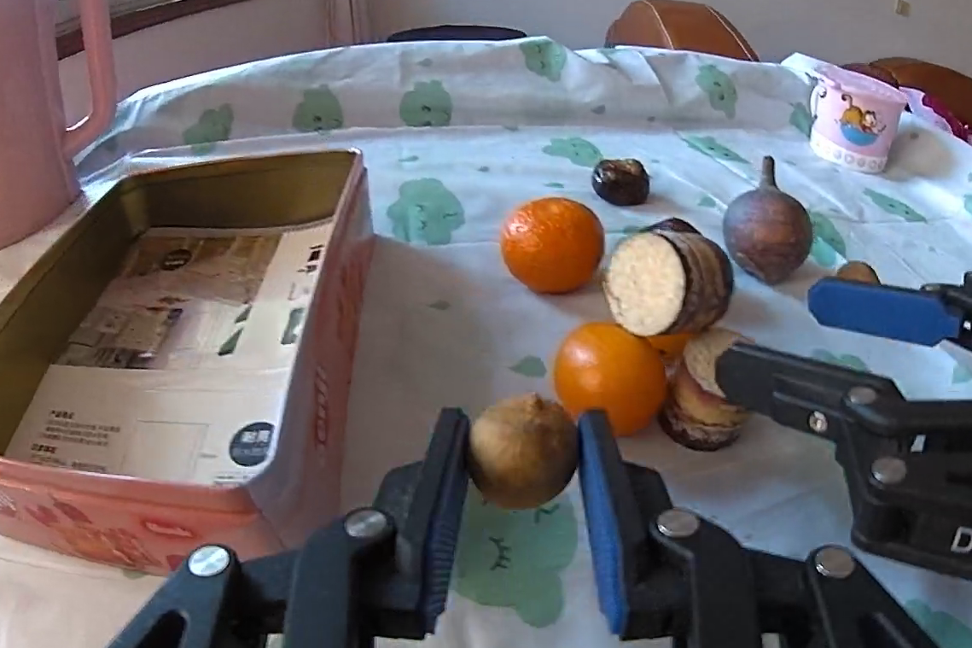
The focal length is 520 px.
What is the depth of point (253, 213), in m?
0.259
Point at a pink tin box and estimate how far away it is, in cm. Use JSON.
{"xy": [98, 516], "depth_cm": 9.0}
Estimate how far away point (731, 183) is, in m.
0.348
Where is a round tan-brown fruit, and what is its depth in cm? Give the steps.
Pixel: (525, 442)
Opposite edges: (522, 395), (522, 509)
Size in the image = 509 − 395 = 114 px
Actual size ≈ 2.5 cm
Distance from the camera = focal length × actual size / size in the image = 520 × 2.5 / 114 = 11.4 cm
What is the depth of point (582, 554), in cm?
13.0
